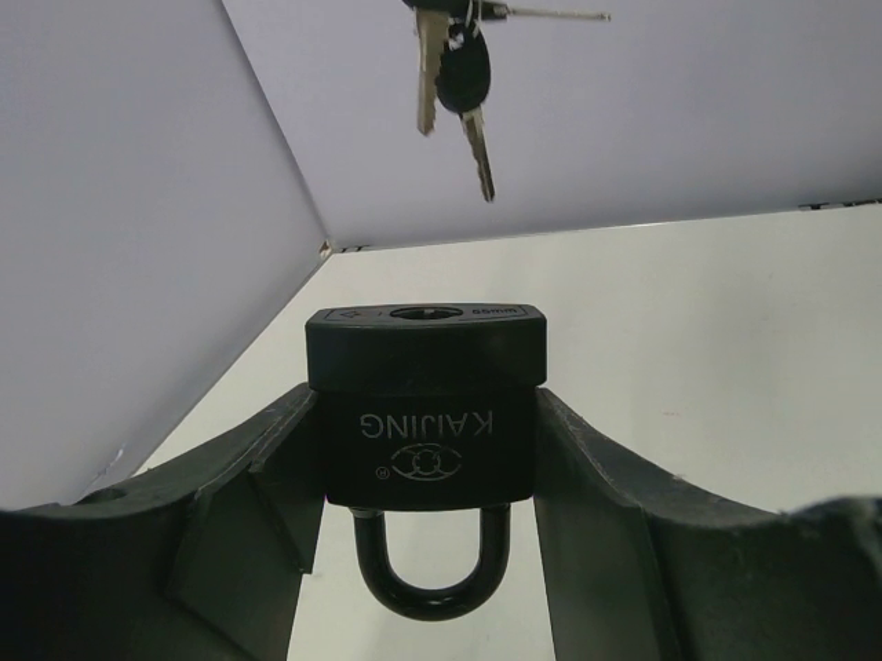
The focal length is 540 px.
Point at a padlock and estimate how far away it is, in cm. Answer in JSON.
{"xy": [423, 386], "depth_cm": 11.8}
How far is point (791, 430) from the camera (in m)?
0.36
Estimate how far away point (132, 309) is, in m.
0.57
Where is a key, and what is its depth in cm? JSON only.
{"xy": [463, 79], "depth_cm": 17.6}
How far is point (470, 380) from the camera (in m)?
0.12
